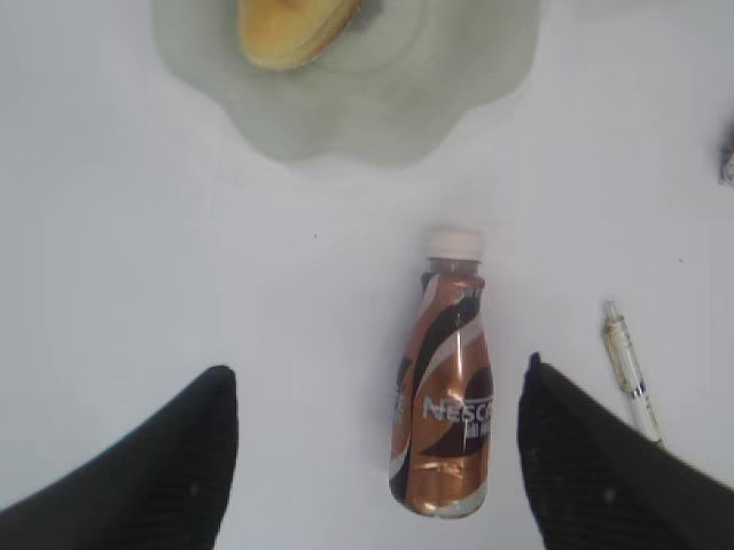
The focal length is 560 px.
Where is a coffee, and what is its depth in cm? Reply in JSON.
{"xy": [447, 391], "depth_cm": 31.0}
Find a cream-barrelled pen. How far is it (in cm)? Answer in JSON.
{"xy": [632, 371], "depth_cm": 35.9}
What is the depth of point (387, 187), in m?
0.357
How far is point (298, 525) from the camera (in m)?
0.369
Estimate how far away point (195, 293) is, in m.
0.359
